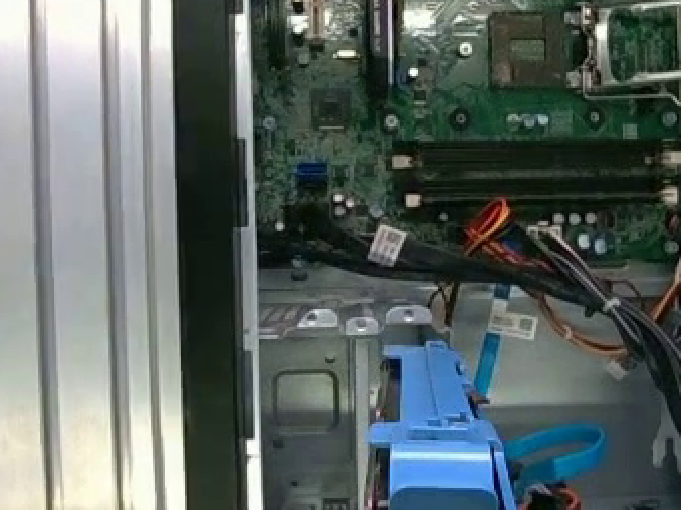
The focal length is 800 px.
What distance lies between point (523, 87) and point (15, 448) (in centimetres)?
35.1

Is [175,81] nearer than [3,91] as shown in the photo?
Yes

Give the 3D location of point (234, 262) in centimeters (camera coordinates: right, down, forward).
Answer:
(-3.7, 0.2, 28.3)

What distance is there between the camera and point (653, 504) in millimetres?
458

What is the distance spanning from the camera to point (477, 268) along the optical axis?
36.8cm

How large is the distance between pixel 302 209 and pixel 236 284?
4.91 inches

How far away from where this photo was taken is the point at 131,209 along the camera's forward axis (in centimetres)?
45.8

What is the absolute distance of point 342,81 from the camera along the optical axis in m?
0.437

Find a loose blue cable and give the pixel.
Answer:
(551, 454)

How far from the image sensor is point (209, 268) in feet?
0.926

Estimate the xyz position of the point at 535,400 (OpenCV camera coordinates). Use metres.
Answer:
(0.113, 0.085, 0.458)

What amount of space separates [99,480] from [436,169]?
26.0cm

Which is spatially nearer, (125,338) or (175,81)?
(175,81)

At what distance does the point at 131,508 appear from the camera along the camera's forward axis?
462mm

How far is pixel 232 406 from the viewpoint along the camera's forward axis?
0.929 feet

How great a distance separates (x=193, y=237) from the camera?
0.282 meters

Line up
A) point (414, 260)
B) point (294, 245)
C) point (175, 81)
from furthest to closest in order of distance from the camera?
point (294, 245)
point (414, 260)
point (175, 81)

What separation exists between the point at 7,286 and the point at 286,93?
19.2 cm
